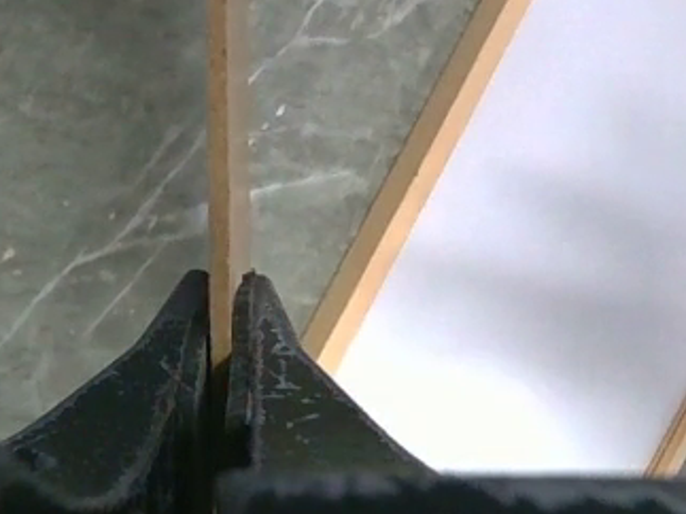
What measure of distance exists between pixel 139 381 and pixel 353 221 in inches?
15.49

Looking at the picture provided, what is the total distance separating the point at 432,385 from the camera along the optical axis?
555 mm

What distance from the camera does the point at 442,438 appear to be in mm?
574

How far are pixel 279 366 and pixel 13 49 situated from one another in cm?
31.2

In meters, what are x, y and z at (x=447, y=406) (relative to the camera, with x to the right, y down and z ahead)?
(0.061, 0.089, 0.567)

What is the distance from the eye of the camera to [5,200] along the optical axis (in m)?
0.387

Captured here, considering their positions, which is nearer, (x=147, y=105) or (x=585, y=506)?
(x=585, y=506)

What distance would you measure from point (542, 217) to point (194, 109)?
238mm

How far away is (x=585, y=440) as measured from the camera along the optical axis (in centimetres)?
64.7

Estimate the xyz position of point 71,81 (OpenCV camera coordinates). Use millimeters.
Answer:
(-118, -76, 385)

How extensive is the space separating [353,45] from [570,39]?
0.144m

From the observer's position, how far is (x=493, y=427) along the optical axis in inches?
23.45

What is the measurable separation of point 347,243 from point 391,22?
117 mm

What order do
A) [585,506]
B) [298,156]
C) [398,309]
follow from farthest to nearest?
[398,309] > [298,156] > [585,506]

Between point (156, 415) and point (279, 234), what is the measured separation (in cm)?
38.0

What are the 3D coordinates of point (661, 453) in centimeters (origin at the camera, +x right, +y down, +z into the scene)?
(22.7, 13.9, 69.0)

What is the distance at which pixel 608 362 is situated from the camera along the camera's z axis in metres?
0.633

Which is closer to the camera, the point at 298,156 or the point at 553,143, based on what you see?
the point at 298,156

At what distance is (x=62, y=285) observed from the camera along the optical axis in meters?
0.413

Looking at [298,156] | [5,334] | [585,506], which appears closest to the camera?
[585,506]

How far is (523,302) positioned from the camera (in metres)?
0.574

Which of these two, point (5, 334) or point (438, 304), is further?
point (438, 304)

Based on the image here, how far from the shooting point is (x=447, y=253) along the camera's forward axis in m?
0.528
